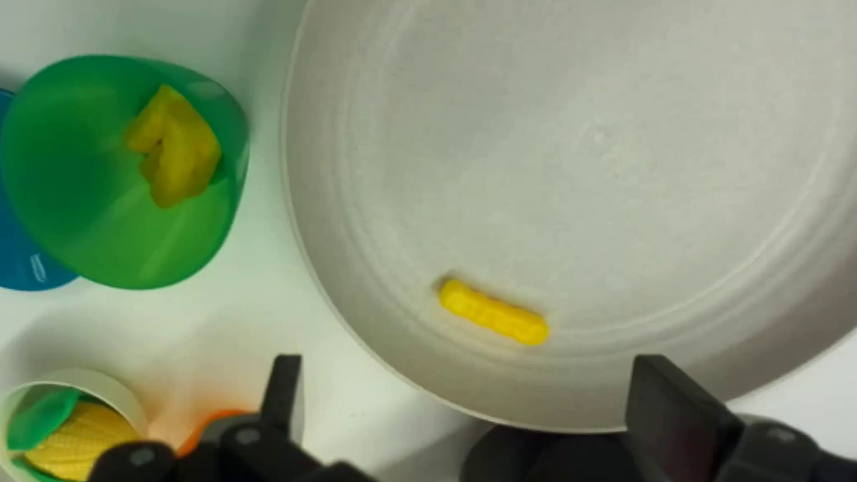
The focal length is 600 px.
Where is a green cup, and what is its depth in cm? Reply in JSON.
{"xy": [129, 244], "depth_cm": 22.7}
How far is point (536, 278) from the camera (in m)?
0.275
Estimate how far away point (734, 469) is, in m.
0.097
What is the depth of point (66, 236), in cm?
21.3
